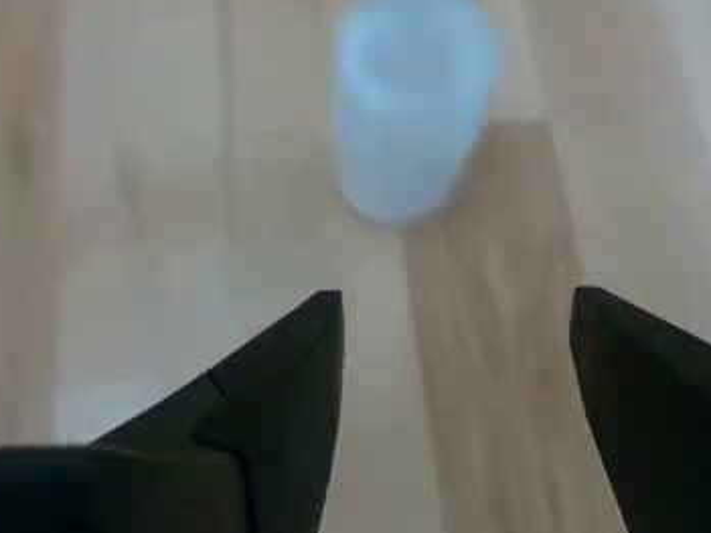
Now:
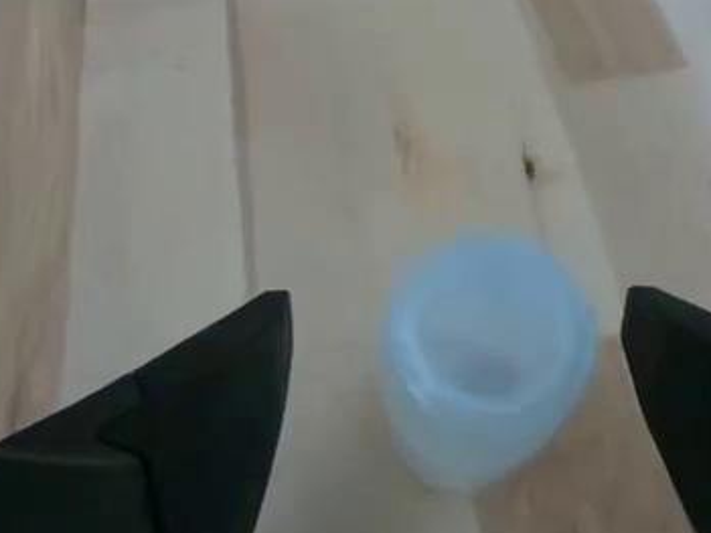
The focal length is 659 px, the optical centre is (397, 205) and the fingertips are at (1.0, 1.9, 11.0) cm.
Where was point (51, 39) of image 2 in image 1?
out of view
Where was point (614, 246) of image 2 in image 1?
[539, 48]
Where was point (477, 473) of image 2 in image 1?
[406, 213]
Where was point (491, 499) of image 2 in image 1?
[416, 236]
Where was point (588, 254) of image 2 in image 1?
[516, 53]
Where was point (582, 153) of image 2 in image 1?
out of view
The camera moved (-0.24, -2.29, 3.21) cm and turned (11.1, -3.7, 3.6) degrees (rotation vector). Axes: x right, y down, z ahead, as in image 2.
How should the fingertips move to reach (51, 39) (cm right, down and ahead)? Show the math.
Same point in image 1: out of view, so can't triangulate
Depth by eye ~ 22.1 cm
Right of the camera = (x - centre x) * depth / focal length = (51 - 397) * 22.1 / 659 = -11.6 cm
Down from the camera = (y - centre y) * depth / focal length = (39 - 205) * 22.1 / 659 = -5.6 cm
Offset = (right, down, depth) - fingertips = (-11.6, -5.6, 22.1) - (1.0, 1.9, 11.0) = (-12.6, -7.5, 11.1) cm
Between the fingers? no
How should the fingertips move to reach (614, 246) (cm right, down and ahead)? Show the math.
Same point in image 1: (539, 48)
Lens distortion: small
Corrected for the turn = (539, 48) rotated by (-11.1, 3.7, -3.6) degrees = (574, 167)
Shift in y = 167 - 246 = -79 px
Pixels from centre = 167 - 205 = -38 px
Depth = (focal length * move down - pixels from centre * move ahead) / shift = (659 * (-2.29) - (-38) * 3.21) / (-79) = (-1509.11 - (-121.98)) / (-79) = -1387.13 / (-79) = 17.6 cm
Right of the camera = (x - centre x) * depth / focal length = (614 - 397) * 17.6 / 659 = 5.8 cm
Down from the camera = (y - centre y) * depth / focal length = (246 - 205) * 17.6 / 659 = 1.1 cm
Offset = (right, down, depth) - fingertips = (5.8, 1.1, 17.6) - (1.0, 1.9, 11.0) = (4.8, -0.8, 6.6) cm
Between the fingers? no
